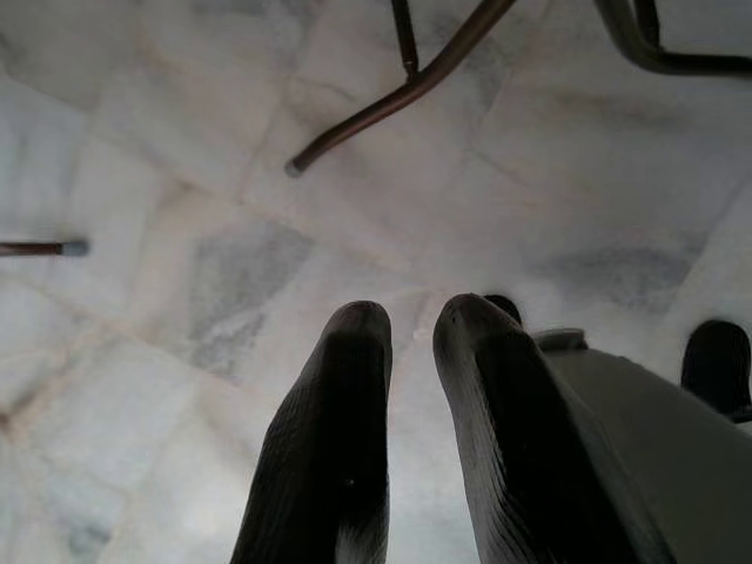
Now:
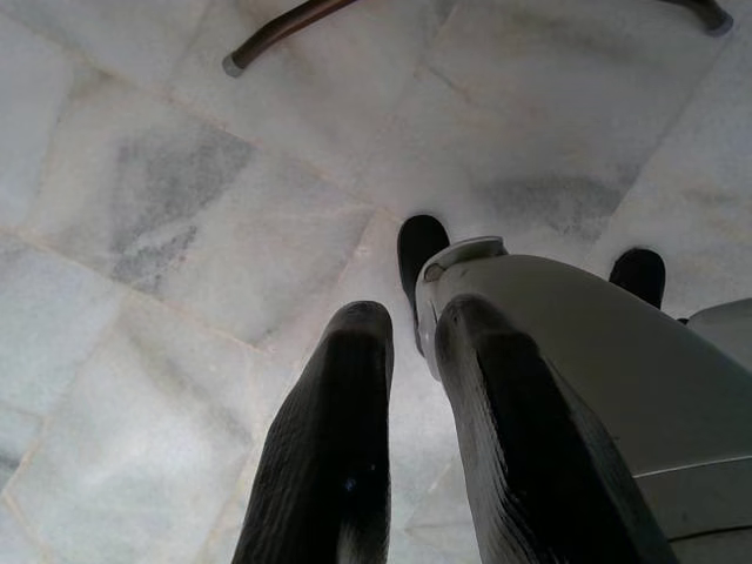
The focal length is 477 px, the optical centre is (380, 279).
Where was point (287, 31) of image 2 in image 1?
[341, 133]
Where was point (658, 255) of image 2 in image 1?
[739, 327]
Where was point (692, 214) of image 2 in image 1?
out of view
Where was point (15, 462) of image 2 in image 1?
[107, 536]
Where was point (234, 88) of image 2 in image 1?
[295, 189]
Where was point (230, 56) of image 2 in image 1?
[292, 161]
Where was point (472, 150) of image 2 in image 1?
[525, 230]
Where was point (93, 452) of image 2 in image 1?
[174, 530]
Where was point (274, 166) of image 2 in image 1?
[333, 255]
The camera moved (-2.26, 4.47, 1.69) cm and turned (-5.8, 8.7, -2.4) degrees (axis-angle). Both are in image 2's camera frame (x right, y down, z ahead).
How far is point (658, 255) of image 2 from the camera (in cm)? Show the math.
In image 1: (739, 327)
Lens distortion: small
Corrected for the turn = (739, 327) rotated by (5.8, -8.7, 2.4) degrees = (634, 288)
Disparity in y = 288 − 255 = 33 px
Pixels from centre = 288 − 279 = 9 px
Depth = (focal length × move down − pixels from centre × move ahead) / disparity = (477 × 4.47 − 9 × 1.69) / 33 = (2132.19 − 15.21) / 33 = 2116.98 / 33 = 64.2 cm
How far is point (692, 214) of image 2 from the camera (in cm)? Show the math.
In image 1: out of view, so can't triangulate
Estimated depth ≈ 62.7 cm
